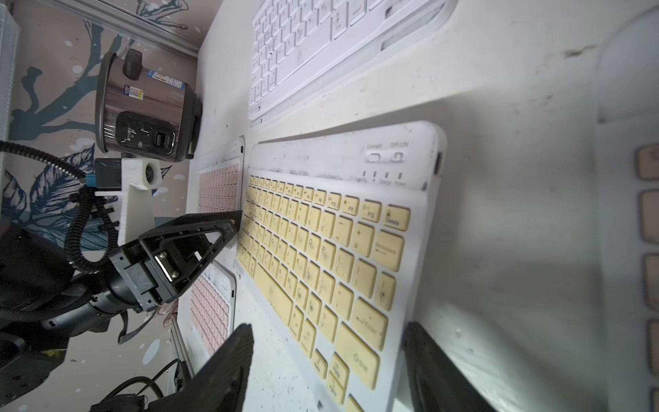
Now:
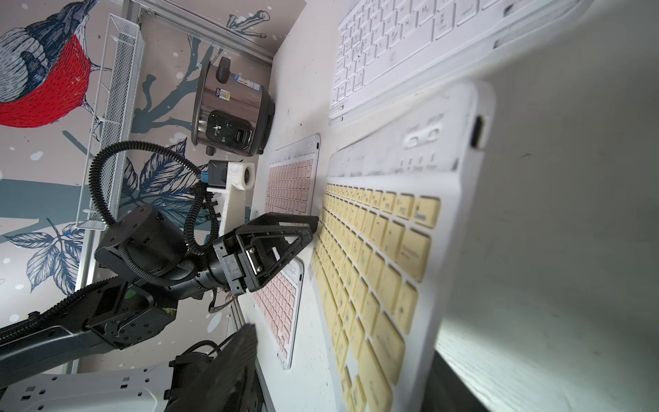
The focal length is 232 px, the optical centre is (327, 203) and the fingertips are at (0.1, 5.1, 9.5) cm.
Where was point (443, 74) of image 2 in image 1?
[343, 76]
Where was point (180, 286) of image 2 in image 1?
[68, 319]
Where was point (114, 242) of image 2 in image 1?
out of view
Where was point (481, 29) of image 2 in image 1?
[370, 30]
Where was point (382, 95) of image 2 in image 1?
[294, 96]
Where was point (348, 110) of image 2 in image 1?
[265, 111]
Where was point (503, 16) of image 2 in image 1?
[385, 18]
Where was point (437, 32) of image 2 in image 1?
[334, 32]
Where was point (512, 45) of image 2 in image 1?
[396, 48]
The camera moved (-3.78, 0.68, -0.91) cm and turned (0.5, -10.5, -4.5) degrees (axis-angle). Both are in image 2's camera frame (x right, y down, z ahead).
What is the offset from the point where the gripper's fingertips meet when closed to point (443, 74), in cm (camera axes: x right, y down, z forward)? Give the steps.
Same point in image 1: (343, 76)
Lens distortion: small
Corrected for the turn = (343, 76) rotated by (-0.5, 10.5, 4.5) degrees = (397, 78)
Shift in x = 397 - 443 = -46 px
Pixels from centre = 397 - 327 = 70 px
Depth = (focal length × move right - pixels from centre × move ahead) / shift = (232 × (-3.78) - 70 × (-0.91)) / (-46) = (-876.96 - (-63.7)) / (-46) = -813.26 / (-46) = 17.7 cm
Right of the camera ≈ 8.9 cm
Down from the camera ≈ -9.2 cm
Offset = (right, down, depth) - fingertips = (8.9, -9.2, 17.7) - (0.1, 5.1, 9.5) = (8.8, -14.3, 8.2) cm
Is that point where the fingertips would close? no
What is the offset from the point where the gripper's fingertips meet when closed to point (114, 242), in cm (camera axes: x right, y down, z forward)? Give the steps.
Same point in image 1: out of view, so can't triangulate
Depth ≈ 23.3 cm
Right of the camera ≈ -21.4 cm
Down from the camera ≈ 3.7 cm
Offset = (right, down, depth) - fingertips = (-21.4, 3.7, 23.3) - (0.1, 5.1, 9.5) = (-21.5, -1.4, 13.8) cm
Is that point where the fingertips would close? no
